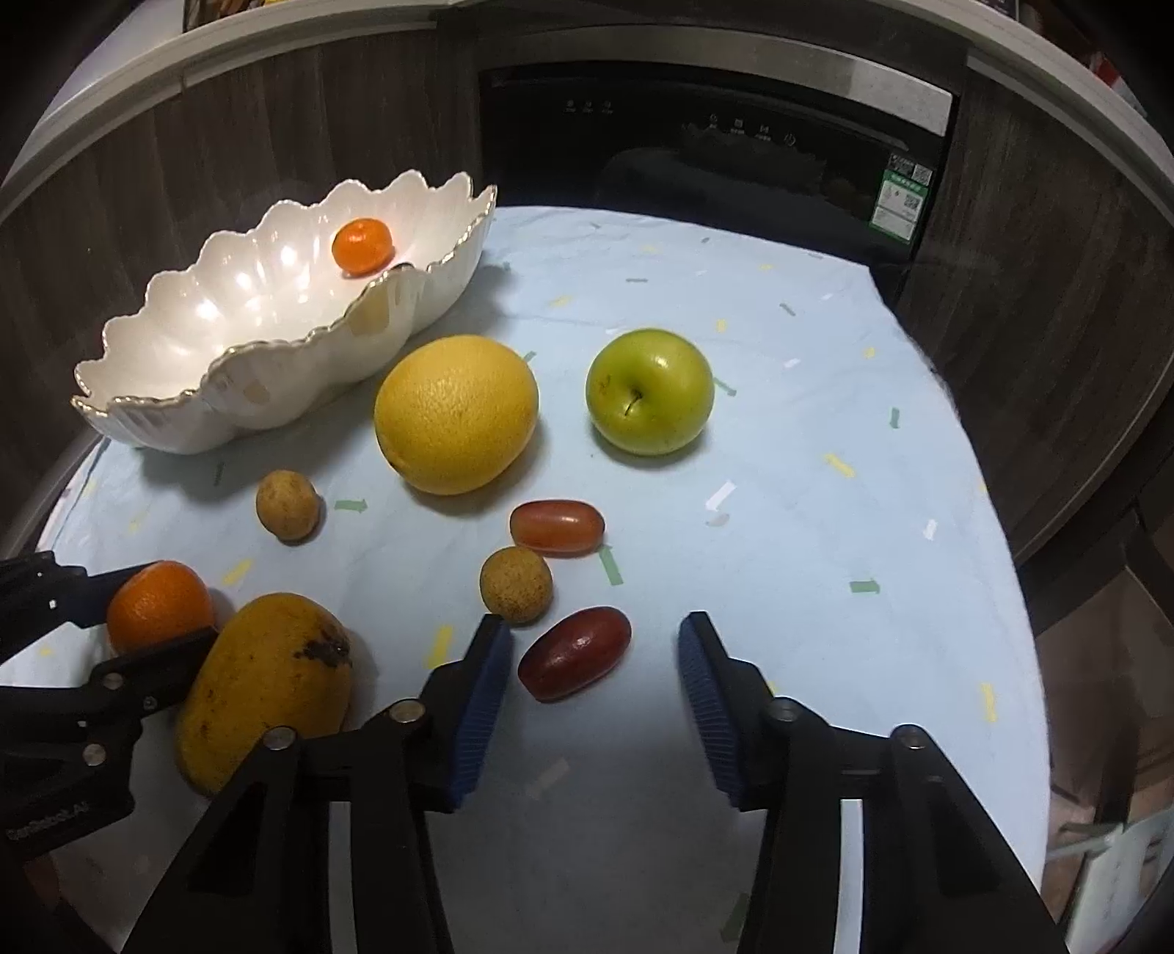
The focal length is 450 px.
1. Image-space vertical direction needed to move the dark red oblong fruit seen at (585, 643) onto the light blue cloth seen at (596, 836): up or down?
Down.
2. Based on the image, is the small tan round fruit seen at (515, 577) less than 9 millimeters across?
Nope.
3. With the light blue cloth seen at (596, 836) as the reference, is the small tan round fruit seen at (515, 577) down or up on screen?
Up.
